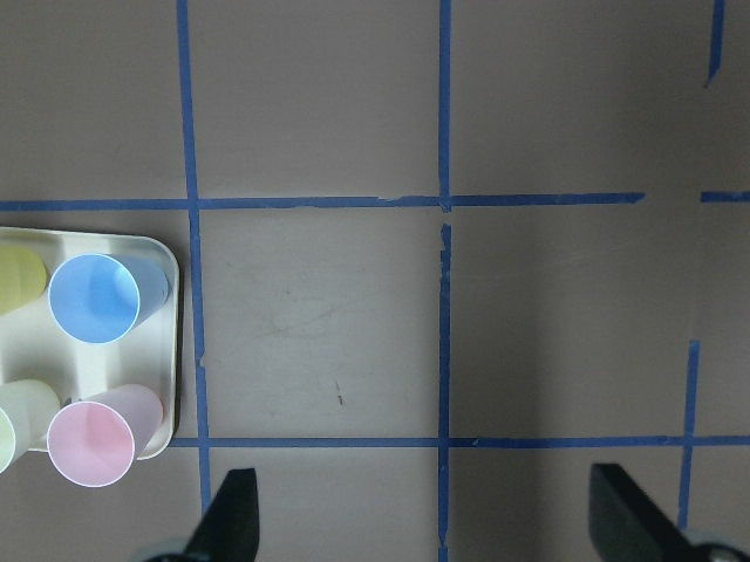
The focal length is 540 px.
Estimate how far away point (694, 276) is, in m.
0.518
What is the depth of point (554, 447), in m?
0.543
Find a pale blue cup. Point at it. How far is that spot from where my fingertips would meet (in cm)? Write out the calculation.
Where the fingertips would meet: pixel (420, 477), depth ≈ 16.0 cm
Pale blue cup: pixel (102, 295), depth ≈ 50.3 cm
Ahead = object depth − fingertip depth = 50.3 − 16.0 = 34.3 cm
Right of the fingertips ≈ -26.7 cm
Down from the fingertips ≈ -4.6 cm
Straight-line distance = √(ahead² + right² + down²) = √(34.3² + (-26.7)² + (-4.6)²) = 43.7 cm
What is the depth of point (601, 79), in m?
0.496
